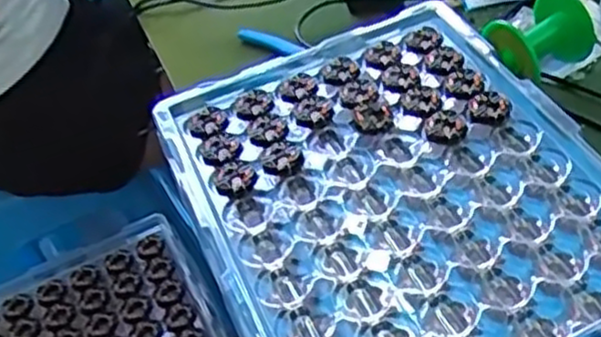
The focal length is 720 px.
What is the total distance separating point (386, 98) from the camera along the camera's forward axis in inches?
22.98

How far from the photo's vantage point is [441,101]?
56.7 centimetres

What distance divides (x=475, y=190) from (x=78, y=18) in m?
0.731

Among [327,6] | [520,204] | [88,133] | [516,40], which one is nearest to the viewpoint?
[520,204]

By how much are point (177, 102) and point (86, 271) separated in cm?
33.9

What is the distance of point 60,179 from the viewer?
115.7 centimetres

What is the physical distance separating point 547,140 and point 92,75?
685 mm

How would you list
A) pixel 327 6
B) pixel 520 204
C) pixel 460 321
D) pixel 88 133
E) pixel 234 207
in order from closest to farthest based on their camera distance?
pixel 460 321 → pixel 520 204 → pixel 234 207 → pixel 327 6 → pixel 88 133

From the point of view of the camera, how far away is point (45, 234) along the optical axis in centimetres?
133.5

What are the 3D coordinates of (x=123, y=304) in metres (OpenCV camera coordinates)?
(-0.192, 0.152, 0.832)

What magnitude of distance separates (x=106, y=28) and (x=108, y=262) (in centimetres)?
31.0

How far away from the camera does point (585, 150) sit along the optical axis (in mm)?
482

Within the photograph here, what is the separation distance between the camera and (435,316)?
44.0 centimetres

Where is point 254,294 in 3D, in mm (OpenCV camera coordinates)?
(-28, 81, 469)

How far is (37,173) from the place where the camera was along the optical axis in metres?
1.147

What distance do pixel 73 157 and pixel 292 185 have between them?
2.100ft

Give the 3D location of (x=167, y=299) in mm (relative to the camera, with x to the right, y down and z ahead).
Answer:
(-143, 145, 819)

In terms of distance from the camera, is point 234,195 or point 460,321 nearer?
point 460,321

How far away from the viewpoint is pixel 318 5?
0.783 meters

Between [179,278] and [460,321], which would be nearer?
[460,321]

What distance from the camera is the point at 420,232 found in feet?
1.586

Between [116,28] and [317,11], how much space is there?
32.4cm

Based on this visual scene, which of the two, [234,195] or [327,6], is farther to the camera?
[327,6]
